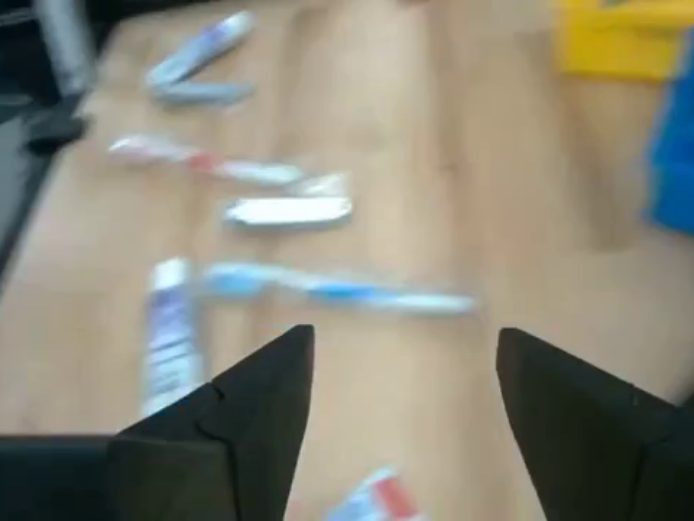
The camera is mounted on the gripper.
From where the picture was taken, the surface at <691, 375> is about 21.5 centimetres away.
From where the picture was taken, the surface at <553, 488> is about 7.9 centimetres away.
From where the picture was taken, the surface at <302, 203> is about 31.8 centimetres away.
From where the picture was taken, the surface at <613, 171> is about 28.0 centimetres away.
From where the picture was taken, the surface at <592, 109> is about 30.7 centimetres away.
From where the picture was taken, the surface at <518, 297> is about 25.4 centimetres away.
